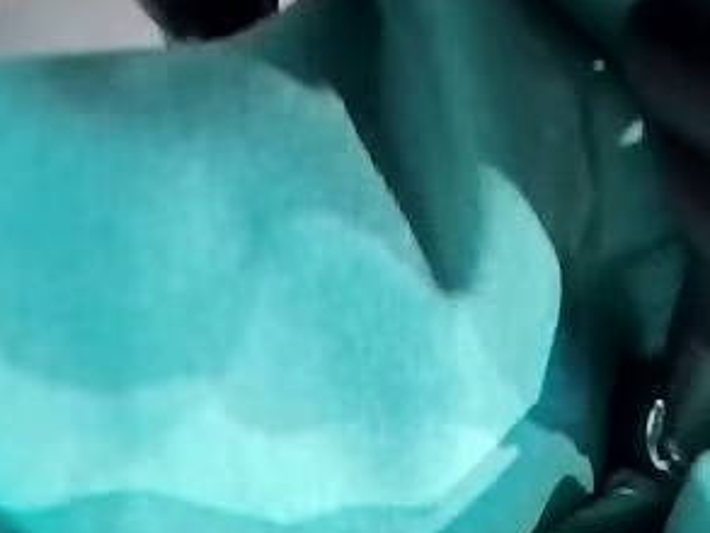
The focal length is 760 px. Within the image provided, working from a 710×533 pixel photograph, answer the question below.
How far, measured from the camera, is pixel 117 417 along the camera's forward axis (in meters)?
0.072

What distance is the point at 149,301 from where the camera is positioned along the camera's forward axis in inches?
3.04

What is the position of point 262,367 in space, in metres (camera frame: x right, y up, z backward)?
(-0.008, -0.009, -0.071)

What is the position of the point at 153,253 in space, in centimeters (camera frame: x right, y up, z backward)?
(-1.9, 0.1, -8.0)

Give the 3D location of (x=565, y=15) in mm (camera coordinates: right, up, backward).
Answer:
(22, 25, -81)

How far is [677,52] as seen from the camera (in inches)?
2.66

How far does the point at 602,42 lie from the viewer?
0.082m

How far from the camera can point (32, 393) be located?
75 mm

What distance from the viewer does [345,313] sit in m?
0.071

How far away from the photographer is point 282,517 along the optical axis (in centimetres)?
6.7

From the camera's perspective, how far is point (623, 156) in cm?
8.2

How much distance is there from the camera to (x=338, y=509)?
0.220ft
